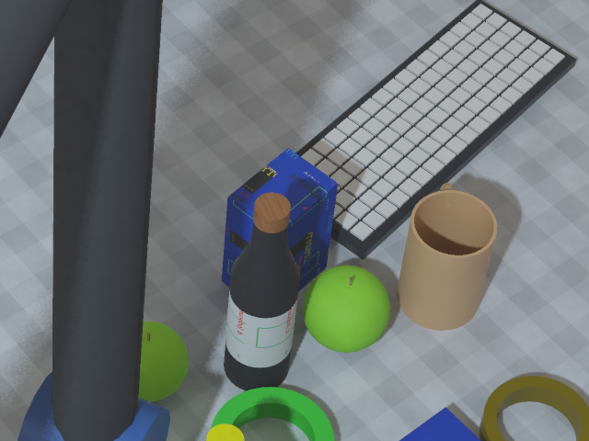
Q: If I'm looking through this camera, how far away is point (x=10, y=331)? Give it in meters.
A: 1.79 meters
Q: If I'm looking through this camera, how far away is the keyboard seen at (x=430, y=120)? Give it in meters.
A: 1.97 meters
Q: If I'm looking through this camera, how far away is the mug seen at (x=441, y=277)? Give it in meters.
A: 1.76 meters
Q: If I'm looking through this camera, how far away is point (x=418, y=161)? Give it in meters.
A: 1.93 meters
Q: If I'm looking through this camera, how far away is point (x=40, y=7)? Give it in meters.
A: 1.01 meters
